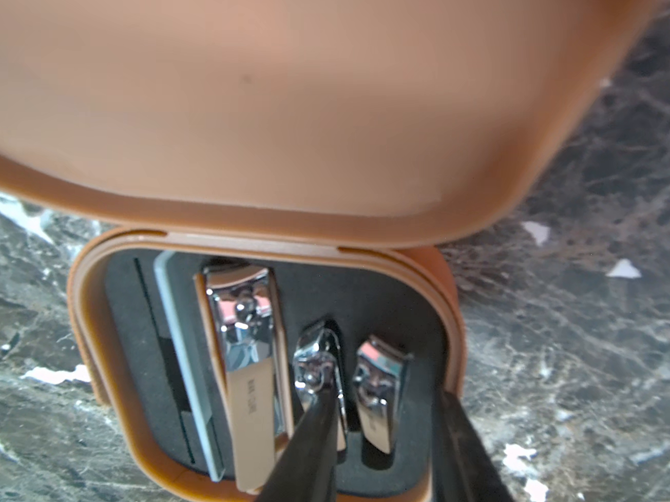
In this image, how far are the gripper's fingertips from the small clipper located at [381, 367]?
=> 11 millimetres
